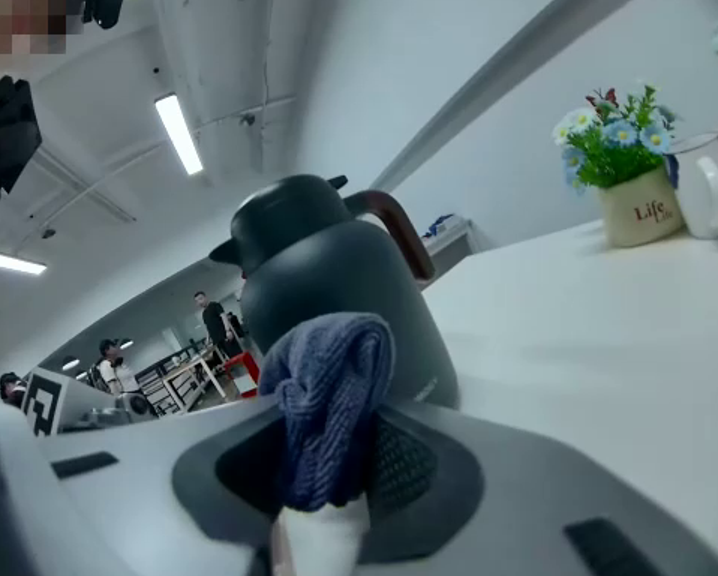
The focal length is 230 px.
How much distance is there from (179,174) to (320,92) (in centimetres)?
261.9

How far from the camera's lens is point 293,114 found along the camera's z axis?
258.6cm

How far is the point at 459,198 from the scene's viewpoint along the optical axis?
167.5 cm

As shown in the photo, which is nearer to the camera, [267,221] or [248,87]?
[267,221]

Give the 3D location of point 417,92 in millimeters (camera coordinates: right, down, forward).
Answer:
(449, -1350, 1267)

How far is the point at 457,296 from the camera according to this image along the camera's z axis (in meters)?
0.423

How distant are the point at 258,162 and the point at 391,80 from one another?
3.047 meters

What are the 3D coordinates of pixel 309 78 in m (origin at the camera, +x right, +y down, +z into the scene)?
(-0.477, -2.327, 1.906)

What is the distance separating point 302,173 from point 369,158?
179.1 cm

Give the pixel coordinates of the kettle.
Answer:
[344,282]

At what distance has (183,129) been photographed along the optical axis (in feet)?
4.991

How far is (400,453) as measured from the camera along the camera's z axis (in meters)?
0.076

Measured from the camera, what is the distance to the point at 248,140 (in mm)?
2894

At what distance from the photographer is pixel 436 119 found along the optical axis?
133.1 centimetres

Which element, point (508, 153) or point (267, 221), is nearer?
point (267, 221)

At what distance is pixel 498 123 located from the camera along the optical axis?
3.642 feet

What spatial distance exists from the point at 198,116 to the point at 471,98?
2933 mm

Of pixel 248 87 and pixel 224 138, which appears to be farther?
pixel 224 138
